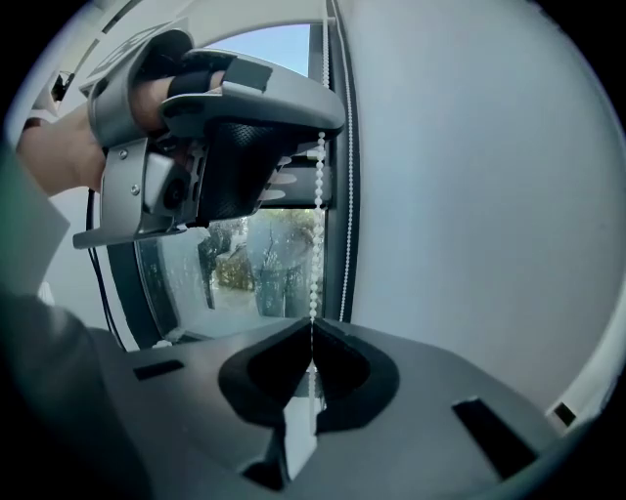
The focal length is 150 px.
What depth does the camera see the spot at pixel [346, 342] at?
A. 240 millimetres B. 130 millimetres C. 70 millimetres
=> C
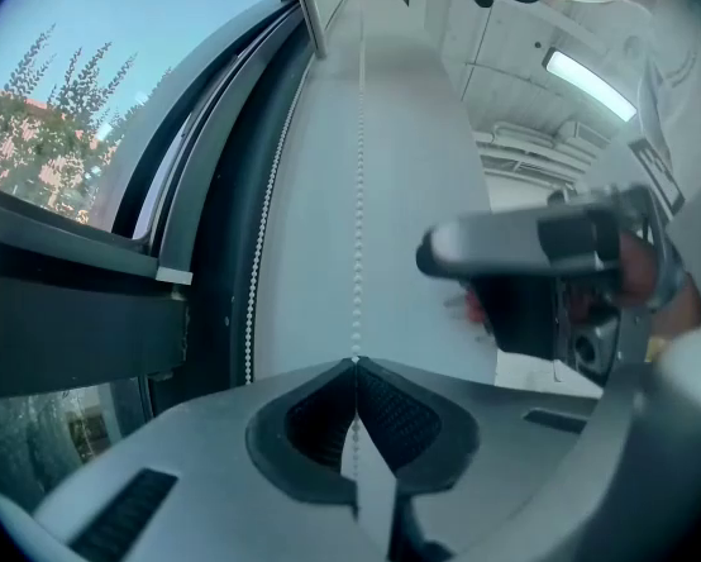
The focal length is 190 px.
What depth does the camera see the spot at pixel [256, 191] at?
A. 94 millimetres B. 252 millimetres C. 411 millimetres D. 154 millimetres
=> D
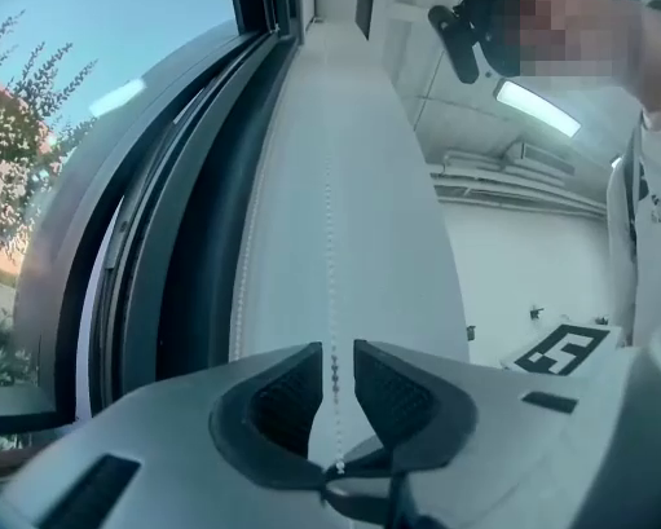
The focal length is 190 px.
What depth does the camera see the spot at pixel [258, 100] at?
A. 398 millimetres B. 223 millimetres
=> B
